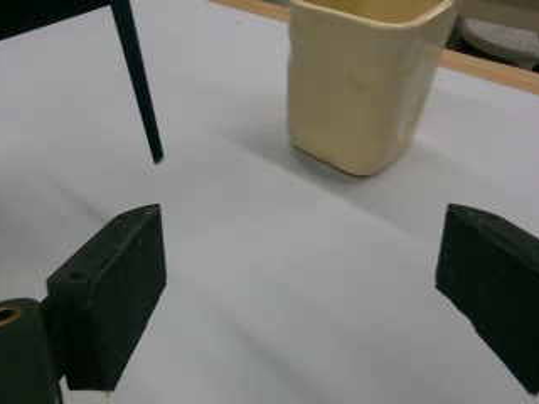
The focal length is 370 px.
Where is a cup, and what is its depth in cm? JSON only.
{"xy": [364, 79], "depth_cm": 20.5}
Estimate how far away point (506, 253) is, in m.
0.074
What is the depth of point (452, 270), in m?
0.092
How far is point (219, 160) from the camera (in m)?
0.282
